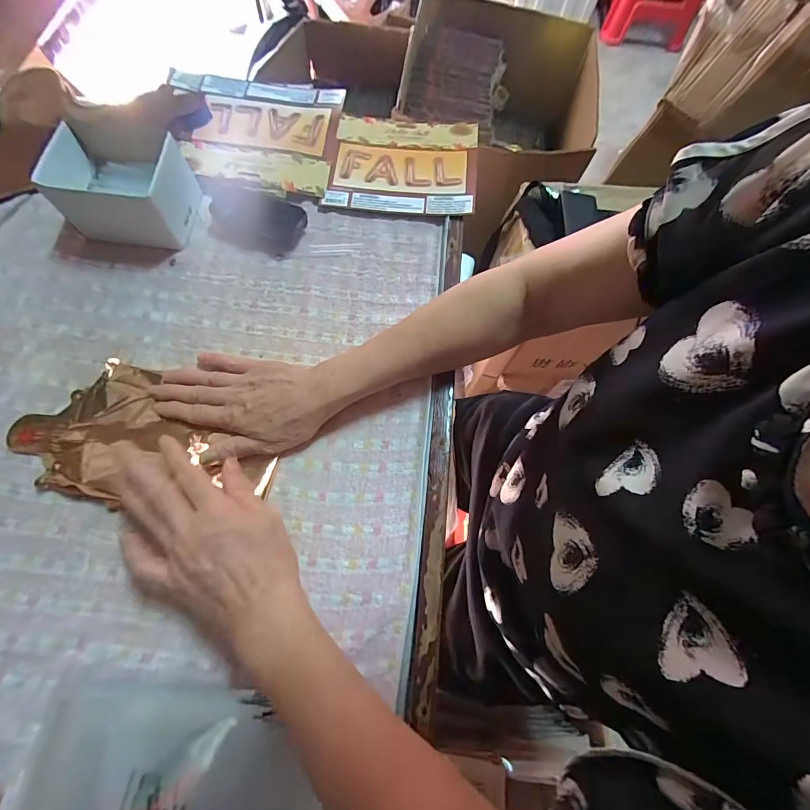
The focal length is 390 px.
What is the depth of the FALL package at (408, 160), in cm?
51.4
